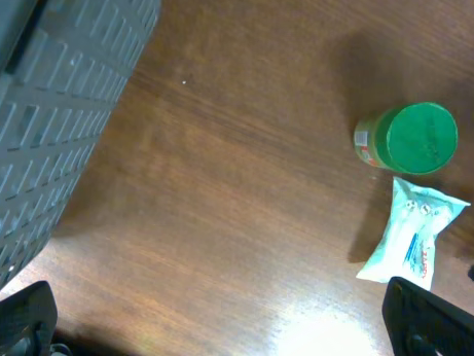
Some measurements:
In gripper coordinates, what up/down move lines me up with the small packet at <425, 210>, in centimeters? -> 11.4 down
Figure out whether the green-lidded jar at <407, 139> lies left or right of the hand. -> right
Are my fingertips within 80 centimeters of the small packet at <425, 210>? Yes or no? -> Yes.
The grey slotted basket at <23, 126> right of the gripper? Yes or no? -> No.
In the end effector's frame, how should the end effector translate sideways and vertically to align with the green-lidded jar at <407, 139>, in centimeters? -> 16.9 right and 2.8 down
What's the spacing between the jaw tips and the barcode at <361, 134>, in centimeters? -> 31.6
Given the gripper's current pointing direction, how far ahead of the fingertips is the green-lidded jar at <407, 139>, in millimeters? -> 219
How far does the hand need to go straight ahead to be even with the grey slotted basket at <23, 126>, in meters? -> 0.106
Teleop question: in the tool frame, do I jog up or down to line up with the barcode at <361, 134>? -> down
